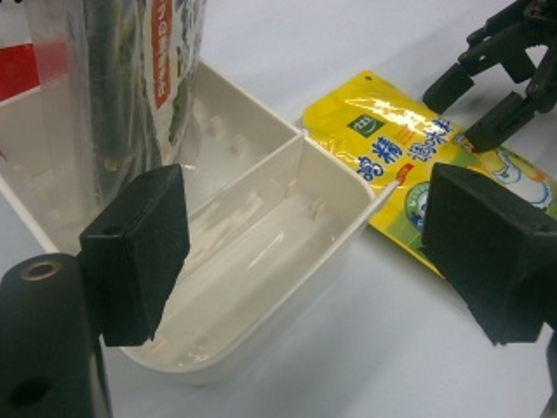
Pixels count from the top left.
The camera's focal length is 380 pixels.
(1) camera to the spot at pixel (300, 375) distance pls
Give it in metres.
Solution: Around 0.197 metres.
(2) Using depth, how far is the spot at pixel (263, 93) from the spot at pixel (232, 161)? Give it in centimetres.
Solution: Around 8.4 centimetres.
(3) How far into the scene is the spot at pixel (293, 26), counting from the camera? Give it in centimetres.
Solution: Around 38.6 centimetres.
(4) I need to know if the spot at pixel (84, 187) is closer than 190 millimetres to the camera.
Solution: Yes.
